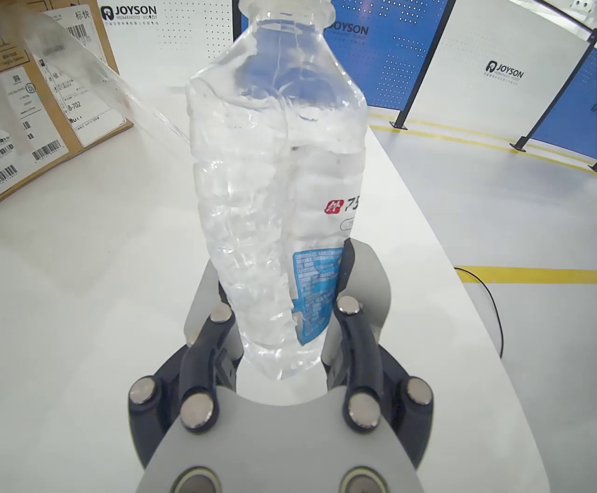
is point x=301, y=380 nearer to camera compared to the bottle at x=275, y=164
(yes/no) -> No
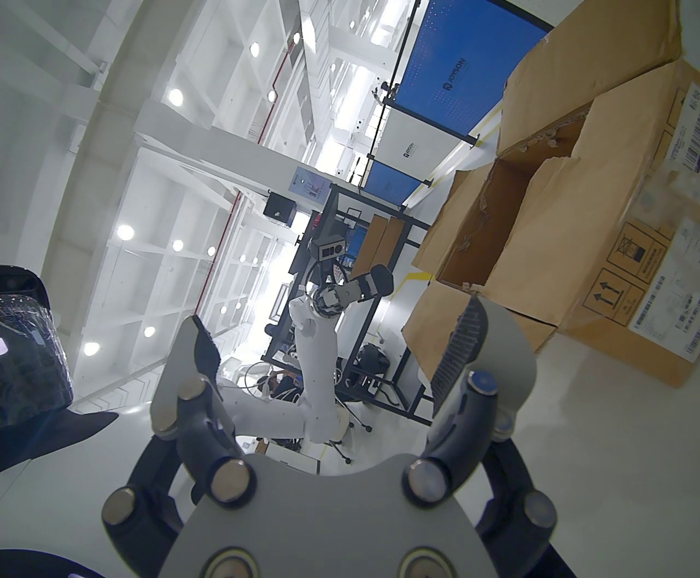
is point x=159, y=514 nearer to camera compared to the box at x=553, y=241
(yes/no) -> Yes
